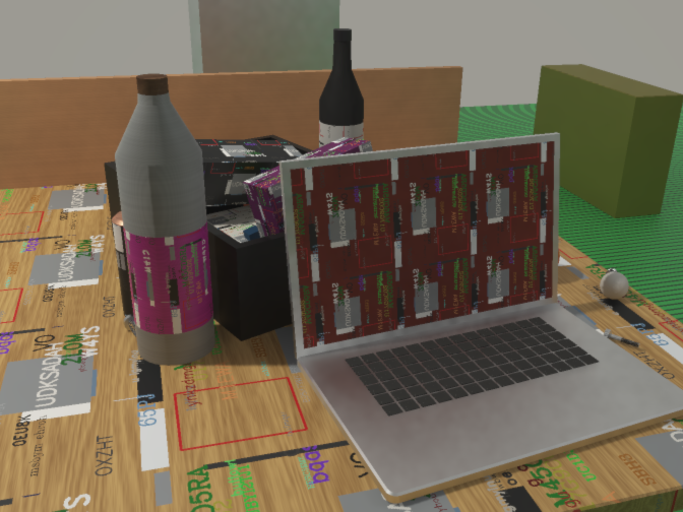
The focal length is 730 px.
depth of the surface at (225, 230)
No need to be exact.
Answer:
1026 millimeters
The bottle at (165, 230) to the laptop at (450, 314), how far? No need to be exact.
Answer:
352 millimeters
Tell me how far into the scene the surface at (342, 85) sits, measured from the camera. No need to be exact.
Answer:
1200 millimeters
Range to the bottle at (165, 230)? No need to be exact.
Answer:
752 millimeters
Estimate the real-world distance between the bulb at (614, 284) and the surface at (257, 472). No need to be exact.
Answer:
552 millimeters
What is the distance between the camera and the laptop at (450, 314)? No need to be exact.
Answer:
878 millimeters
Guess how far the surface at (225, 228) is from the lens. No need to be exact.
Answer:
1033 millimeters
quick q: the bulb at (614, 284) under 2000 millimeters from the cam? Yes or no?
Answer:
yes
